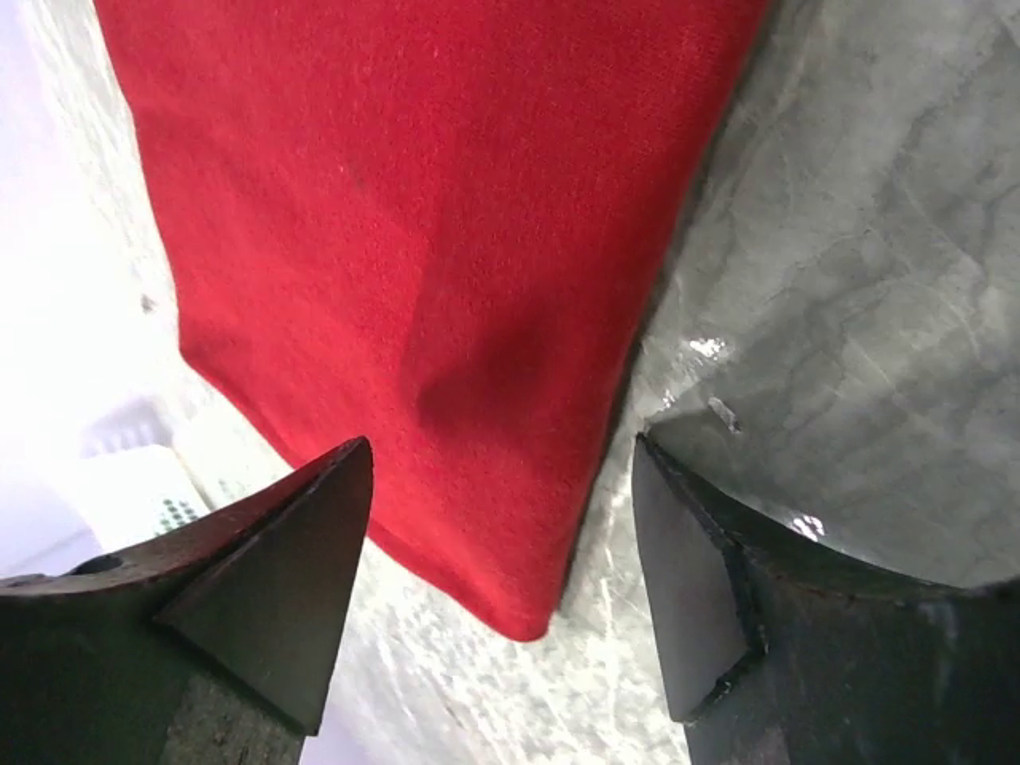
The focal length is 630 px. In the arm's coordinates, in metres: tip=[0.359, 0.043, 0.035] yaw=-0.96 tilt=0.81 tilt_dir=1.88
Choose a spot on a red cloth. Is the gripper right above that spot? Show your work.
Red cloth: at (416, 198)
Going straight down, the gripper lands at: (522, 442)
Offset right in the image ≈ -0.031 m
Offset up in the image ≈ 0.053 m
Image right, in the arm's axes = (cos(yaw), sin(yaw)) = (cos(-0.96), sin(-0.96)) = (0.574, -0.819)
Image up, in the arm's axes = (-sin(yaw), cos(yaw)) = (0.819, 0.574)
Move = offset right · image right + offset up · image up = -0.031 · (0.574, -0.819) + 0.053 · (0.819, 0.574) = (0.026, 0.056) m
Target = tip + move = (0.359, 0.043) + (0.026, 0.056) = (0.385, 0.099) m
Distance to move = √(0.026² + 0.056²) = 0.062 m
Lined up (within 0.02 m)? 0.062 ≥ 0.02, so no
